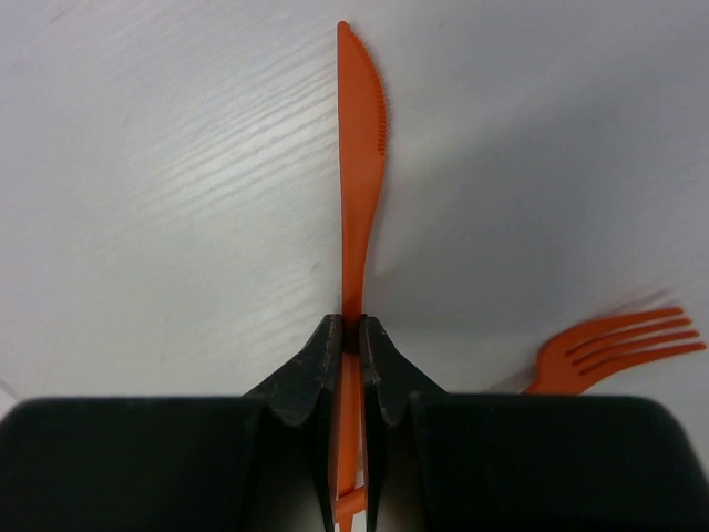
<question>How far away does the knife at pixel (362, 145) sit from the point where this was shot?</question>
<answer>It's about 126 mm away.</answer>
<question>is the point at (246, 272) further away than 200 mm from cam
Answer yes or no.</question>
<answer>No.</answer>
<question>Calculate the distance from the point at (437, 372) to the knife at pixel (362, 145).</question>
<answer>Somewhere around 85 mm.</answer>
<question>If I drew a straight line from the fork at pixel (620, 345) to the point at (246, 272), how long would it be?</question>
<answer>That's roughly 128 mm.</answer>
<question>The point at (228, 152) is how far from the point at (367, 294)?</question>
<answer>~65 mm</answer>
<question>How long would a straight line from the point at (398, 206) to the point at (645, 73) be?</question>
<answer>I get 76 mm.</answer>
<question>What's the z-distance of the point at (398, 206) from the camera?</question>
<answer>Close to 138 mm.</answer>
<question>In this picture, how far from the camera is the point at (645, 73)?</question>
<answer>Depth: 117 mm.</answer>
